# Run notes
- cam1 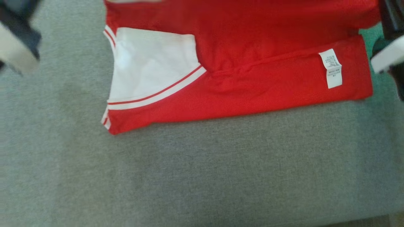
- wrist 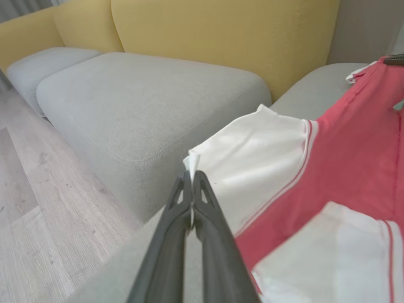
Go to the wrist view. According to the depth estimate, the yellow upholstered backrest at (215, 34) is 30.5in from the camera.
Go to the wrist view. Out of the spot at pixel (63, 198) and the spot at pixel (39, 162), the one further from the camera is the spot at pixel (39, 162).
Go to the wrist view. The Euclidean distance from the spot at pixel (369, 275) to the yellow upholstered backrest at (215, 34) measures 32.1in.
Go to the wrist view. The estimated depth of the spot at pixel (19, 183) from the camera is 37.8in.
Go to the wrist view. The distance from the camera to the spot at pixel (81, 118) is 24.8in.
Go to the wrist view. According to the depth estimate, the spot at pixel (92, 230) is 27.4in from the camera.
